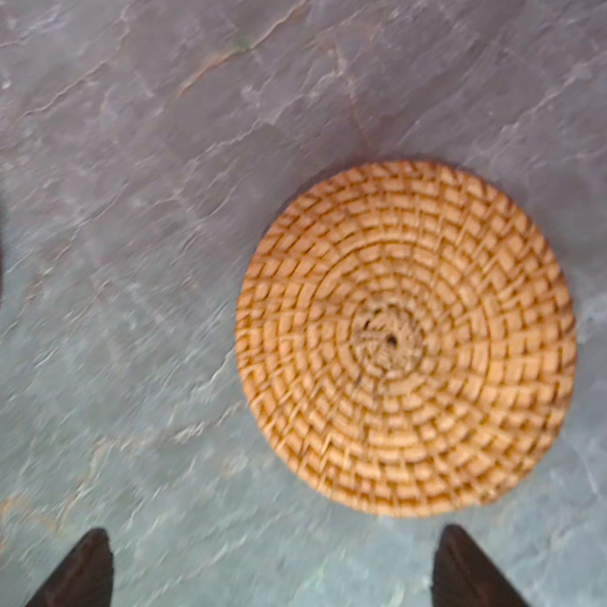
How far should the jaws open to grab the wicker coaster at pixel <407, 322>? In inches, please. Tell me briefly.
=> Something like 4.2 inches.
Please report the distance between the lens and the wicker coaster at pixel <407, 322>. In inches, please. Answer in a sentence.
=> The depth is 6.7 inches.
